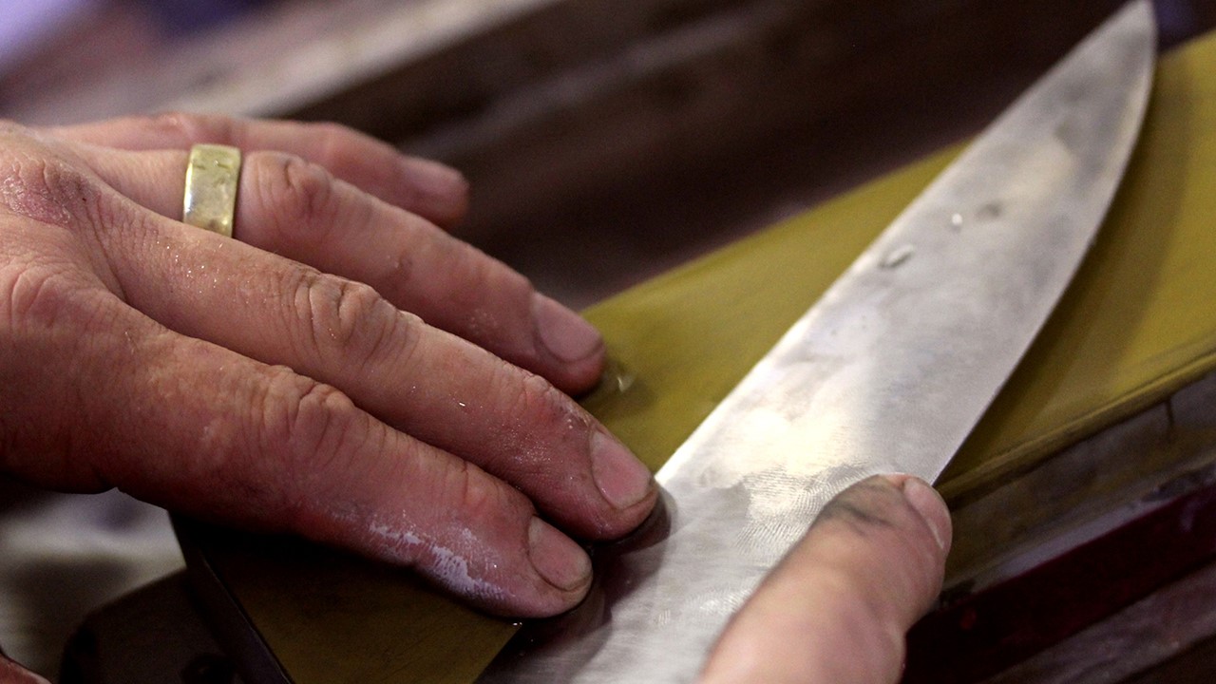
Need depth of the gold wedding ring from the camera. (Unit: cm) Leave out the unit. 28.2
